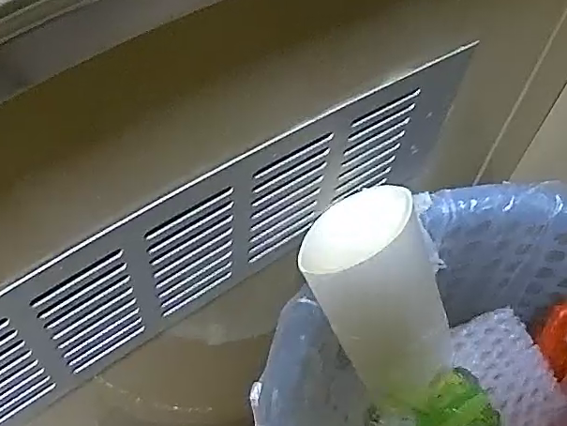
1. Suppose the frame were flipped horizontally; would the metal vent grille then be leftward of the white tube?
no
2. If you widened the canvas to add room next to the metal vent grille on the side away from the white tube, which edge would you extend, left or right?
left
